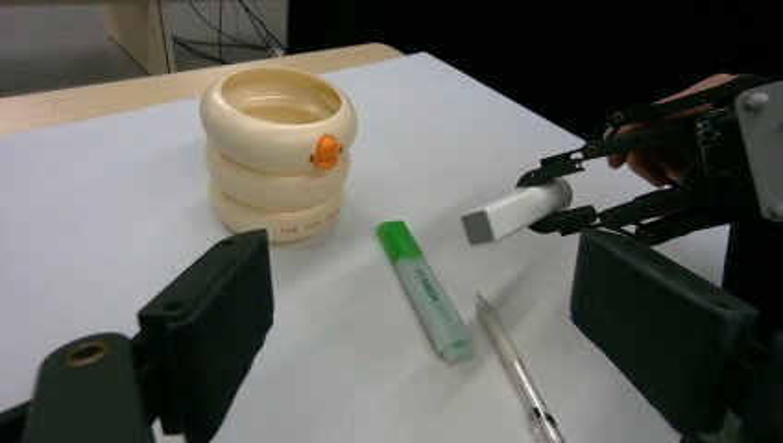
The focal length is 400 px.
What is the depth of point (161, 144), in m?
0.355
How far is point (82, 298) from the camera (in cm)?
23.6
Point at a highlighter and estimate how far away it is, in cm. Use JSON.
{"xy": [447, 329], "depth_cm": 26.3}
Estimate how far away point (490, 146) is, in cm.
49.0
